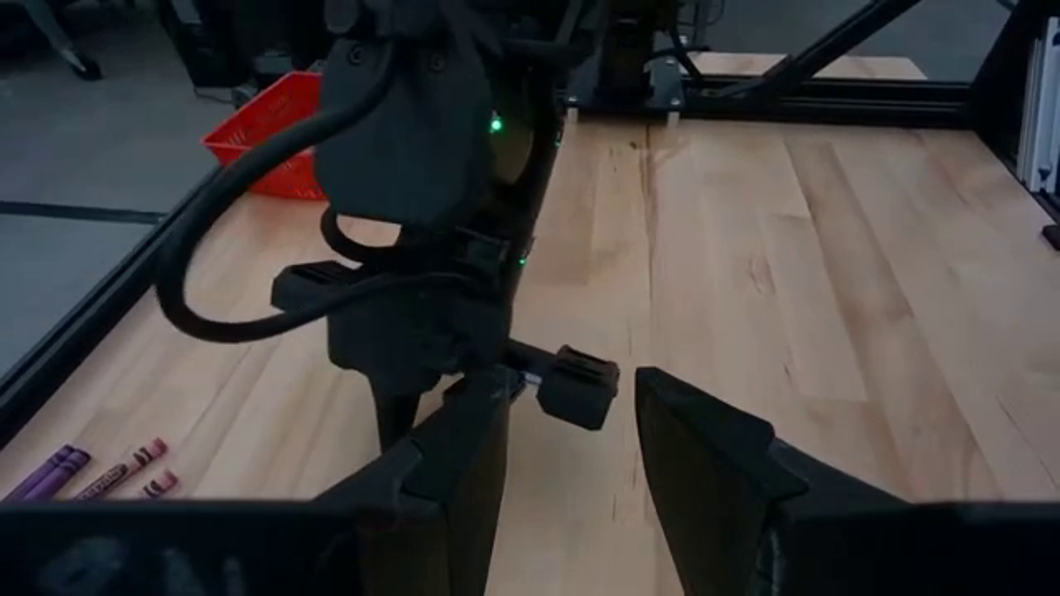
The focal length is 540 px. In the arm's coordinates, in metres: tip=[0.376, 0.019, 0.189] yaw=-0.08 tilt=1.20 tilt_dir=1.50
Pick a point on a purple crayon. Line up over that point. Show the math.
Purple crayon: at (63, 452)
Spot straight below the gripper: below the picture
Gap right in the picture ~ -0.289 m
Gap up in the picture ~ 0.105 m
Picture right, in the arm's axes = (cos(yaw), sin(yaw)) = (cos(-0.08), sin(-0.08)) = (0.997, -0.080)
Picture up, in the arm's axes = (-sin(yaw), cos(yaw)) = (0.080, 0.997)
Move = gap right * picture right + gap up * picture up = -0.289 * (0.997, -0.080) + 0.105 * (0.080, 0.997) = (-0.280, 0.128) m
Goal = tip + move = (0.376, 0.019) + (-0.280, 0.128) = (0.096, 0.147) m
Length of the move = sqrt((-0.280)**2 + 0.128**2) = 0.308 m
Lined up before the move (within 0.02 m)? 0.308 >= 0.02, so no
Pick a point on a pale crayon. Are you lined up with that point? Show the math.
Pale crayon: at (153, 449)
Spot straight below the gripper: below the picture
Gap right in the picture ~ -0.240 m
Gap up in the picture ~ 0.109 m
Picture right, in the arm's axes = (cos(yaw), sin(yaw)) = (cos(-0.08), sin(-0.08)) = (0.997, -0.080)
Picture up, in the arm's axes = (-sin(yaw), cos(yaw)) = (0.080, 0.997)
Move = gap right * picture right + gap up * picture up = -0.240 * (0.997, -0.080) + 0.109 * (0.080, 0.997) = (-0.231, 0.128) m
Goal = tip + move = (0.376, 0.019) + (-0.231, 0.128) = (0.145, 0.147) m
Length of the move = sqrt((-0.231)**2 + 0.128**2) = 0.264 m
Lined up (within 0.02 m)? 0.264 >= 0.02, so no
